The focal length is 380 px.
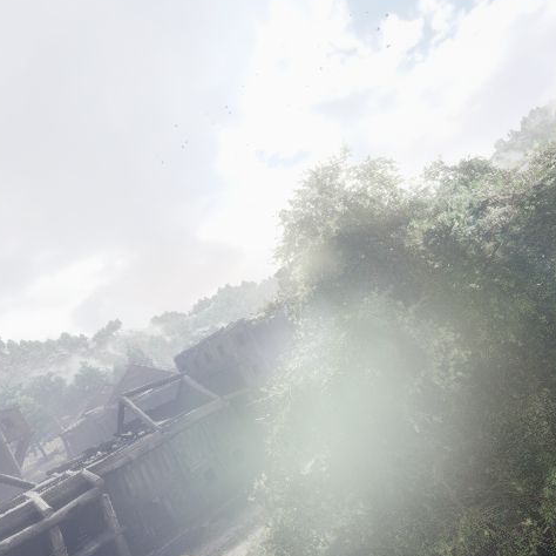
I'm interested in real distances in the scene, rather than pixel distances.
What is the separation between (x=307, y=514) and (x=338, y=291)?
15.0 ft

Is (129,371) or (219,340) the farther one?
(129,371)

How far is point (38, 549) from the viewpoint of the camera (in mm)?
18219

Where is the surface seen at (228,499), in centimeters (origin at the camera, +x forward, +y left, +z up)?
(2335, 313, -1427)

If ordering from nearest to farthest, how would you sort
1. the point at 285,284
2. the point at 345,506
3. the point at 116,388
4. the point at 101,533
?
the point at 345,506, the point at 285,284, the point at 101,533, the point at 116,388

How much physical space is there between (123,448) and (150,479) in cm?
263

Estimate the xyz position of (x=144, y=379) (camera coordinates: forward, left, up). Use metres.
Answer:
(42.89, 14.91, -11.76)

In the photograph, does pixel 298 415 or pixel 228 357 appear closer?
pixel 298 415

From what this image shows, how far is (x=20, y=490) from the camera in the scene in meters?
32.6

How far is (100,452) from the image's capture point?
25668 mm

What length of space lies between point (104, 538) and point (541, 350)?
20.7 meters

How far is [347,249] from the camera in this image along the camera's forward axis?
715cm

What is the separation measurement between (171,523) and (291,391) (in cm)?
1950

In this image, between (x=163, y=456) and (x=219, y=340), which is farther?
(x=219, y=340)

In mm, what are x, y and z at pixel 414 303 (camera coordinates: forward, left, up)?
(5649, -2124, -421)

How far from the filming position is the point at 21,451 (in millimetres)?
34053

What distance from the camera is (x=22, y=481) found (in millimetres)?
23835

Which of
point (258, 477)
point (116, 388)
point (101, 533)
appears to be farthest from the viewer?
point (116, 388)

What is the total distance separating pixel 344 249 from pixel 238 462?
23316 mm

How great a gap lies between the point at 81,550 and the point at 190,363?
17.4 m

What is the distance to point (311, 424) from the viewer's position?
7.17 m

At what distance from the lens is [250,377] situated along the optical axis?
96.9 ft

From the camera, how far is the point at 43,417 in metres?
50.6
